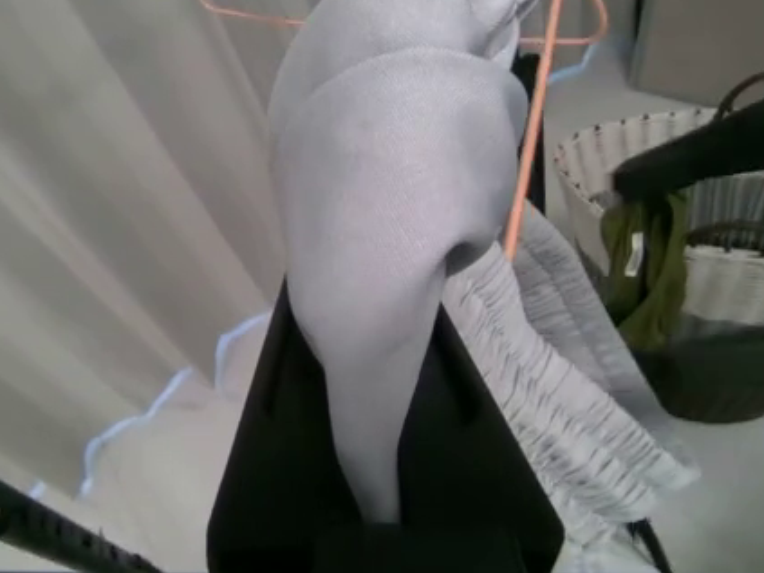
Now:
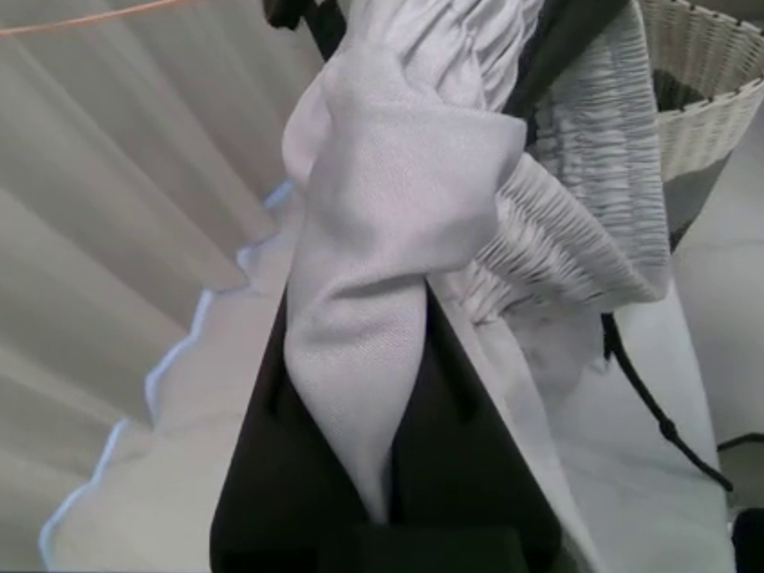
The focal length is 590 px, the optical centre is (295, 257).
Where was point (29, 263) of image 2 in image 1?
[153, 204]
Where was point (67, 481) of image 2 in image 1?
[124, 408]
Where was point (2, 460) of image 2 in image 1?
[77, 371]
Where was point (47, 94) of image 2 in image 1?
[216, 54]
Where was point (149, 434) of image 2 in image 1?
[209, 390]
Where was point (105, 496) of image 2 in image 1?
[154, 432]
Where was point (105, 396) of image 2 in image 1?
[180, 343]
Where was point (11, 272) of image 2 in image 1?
[135, 207]
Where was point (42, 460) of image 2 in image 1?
[109, 382]
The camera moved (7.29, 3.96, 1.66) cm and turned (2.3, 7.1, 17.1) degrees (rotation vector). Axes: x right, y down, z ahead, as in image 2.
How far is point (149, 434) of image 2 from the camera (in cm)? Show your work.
Same point in image 1: (209, 390)
Lens distortion: small
Without the rotation = (209, 390) rotated by (-2.3, -7.1, -17.1) degrees = (181, 449)
Parallax in x = 181 - 149 = 32 px
Pixels from centre = 181 - 295 = -114 px
Depth = (focal length × move right - pixels from centre × move ahead) / parallax = (590 × 7.29 - (-114) × 1.66) / 32 = (4301.1 - (-189.24)) / 32 = 4490.34 / 32 = 140.3 cm
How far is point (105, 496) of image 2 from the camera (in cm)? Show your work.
Same point in image 1: (154, 432)
Lens distortion: small
Without the rotation = (154, 432) rotated by (-2.3, -7.1, -17.1) degrees = (138, 511)
Parallax in x = 138 - 105 = 33 px
Pixels from centre = 138 - 295 = -157 px
Depth = (focal length × move right - pixels from centre × move ahead) / parallax = (590 × 7.29 - (-157) × 1.66) / 33 = (4301.1 - (-260.62)) / 33 = 4561.72 / 33 = 138.2 cm
